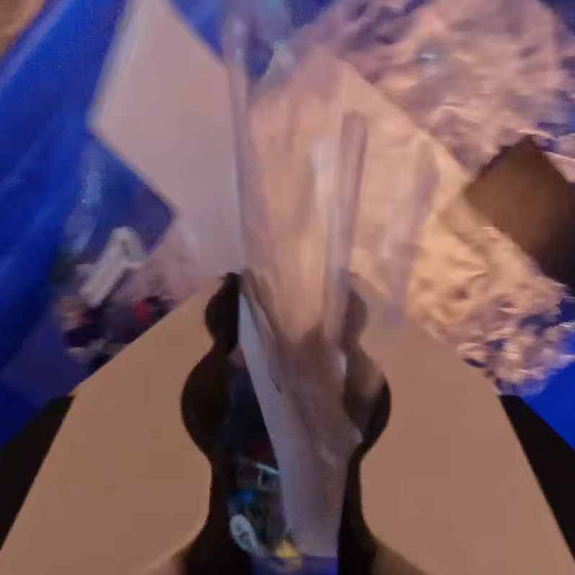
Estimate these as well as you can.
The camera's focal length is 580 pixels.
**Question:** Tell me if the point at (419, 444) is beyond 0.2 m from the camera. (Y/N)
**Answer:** N.

